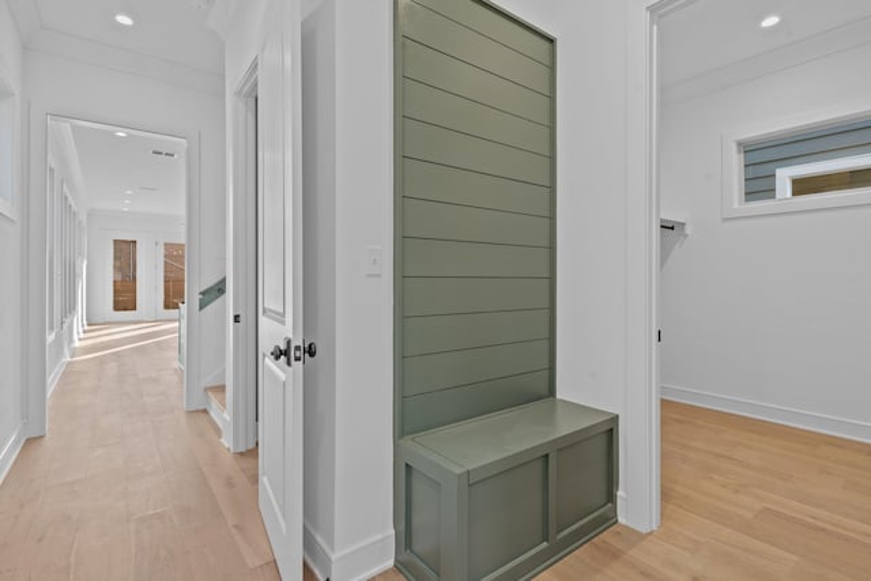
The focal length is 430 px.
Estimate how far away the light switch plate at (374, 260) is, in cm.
165.8
